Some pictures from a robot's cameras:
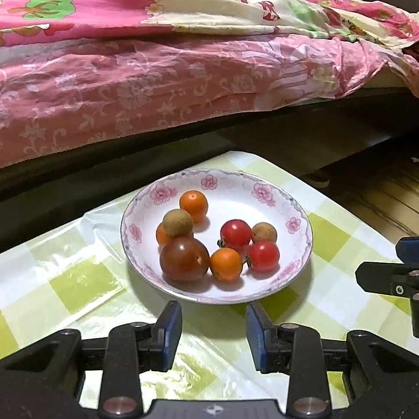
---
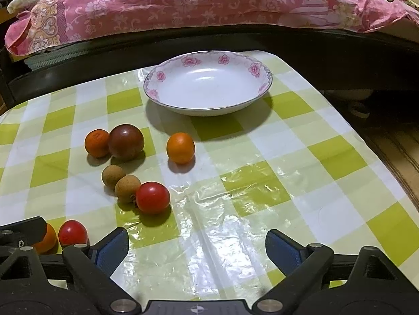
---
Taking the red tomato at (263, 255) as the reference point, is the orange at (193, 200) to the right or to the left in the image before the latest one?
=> left
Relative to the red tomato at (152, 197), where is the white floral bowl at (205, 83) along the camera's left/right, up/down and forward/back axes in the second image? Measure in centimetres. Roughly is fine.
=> right: 5 cm; up: 16 cm; forward: 15 cm
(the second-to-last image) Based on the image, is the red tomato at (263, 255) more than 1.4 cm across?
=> yes
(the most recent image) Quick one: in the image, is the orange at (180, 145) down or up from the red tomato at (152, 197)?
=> up
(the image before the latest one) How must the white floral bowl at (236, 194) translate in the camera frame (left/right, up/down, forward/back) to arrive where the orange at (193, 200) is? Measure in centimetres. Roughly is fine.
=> left: 5 cm; down: 1 cm; back: 4 cm
